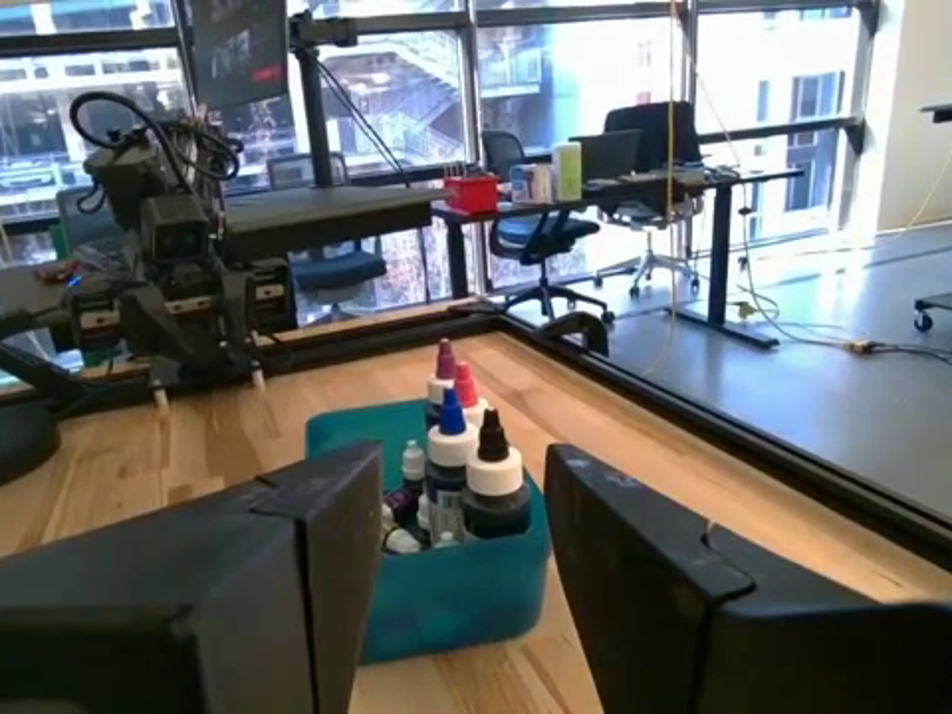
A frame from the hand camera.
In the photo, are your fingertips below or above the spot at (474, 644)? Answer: Above
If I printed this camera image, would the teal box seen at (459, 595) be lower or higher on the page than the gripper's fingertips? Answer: Lower
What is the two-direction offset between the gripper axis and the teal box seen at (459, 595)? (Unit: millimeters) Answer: Right: 13 mm and down: 161 mm
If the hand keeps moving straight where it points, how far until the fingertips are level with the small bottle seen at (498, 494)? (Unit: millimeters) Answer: 171 mm
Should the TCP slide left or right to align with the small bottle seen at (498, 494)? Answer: Right
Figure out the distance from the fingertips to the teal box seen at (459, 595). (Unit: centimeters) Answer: 22.5 cm
